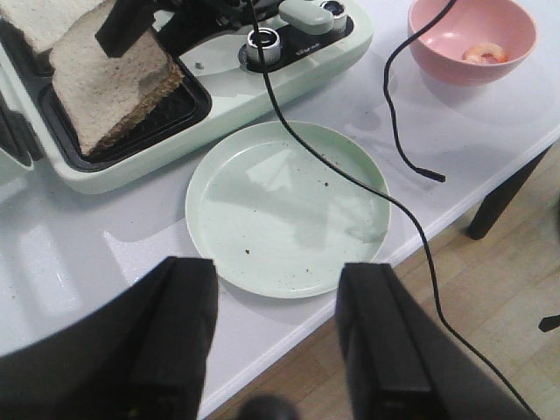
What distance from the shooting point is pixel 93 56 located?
1.213 feet

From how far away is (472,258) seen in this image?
120.8cm

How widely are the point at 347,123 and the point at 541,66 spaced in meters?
0.249

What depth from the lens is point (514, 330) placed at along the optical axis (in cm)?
110.8

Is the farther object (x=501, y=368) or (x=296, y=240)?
(x=501, y=368)

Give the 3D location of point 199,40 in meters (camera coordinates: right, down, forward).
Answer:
(-0.068, -0.125, 0.360)

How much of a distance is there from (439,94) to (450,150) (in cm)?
7.7

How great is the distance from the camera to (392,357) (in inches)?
3.08

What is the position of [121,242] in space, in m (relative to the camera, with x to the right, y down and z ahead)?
(-0.143, 0.047, 0.387)

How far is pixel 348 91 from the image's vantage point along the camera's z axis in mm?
487

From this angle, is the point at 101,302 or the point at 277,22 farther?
the point at 277,22

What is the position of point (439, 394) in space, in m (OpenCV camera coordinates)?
(0.026, 0.033, 0.069)

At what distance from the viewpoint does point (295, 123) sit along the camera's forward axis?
431mm

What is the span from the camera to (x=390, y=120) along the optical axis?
464 millimetres

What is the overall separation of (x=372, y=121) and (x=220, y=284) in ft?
0.776

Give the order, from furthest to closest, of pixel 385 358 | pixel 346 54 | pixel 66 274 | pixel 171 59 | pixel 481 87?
pixel 481 87 > pixel 346 54 > pixel 66 274 > pixel 171 59 > pixel 385 358

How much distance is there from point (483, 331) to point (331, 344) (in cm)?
39.1

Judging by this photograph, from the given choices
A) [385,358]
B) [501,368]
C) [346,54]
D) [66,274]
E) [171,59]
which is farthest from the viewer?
[501,368]

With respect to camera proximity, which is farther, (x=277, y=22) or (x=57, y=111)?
(x=277, y=22)

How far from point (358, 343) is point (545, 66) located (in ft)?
1.774

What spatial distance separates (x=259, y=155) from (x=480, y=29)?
30.9 cm

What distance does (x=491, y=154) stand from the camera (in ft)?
1.444

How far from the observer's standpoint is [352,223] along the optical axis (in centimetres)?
39.1
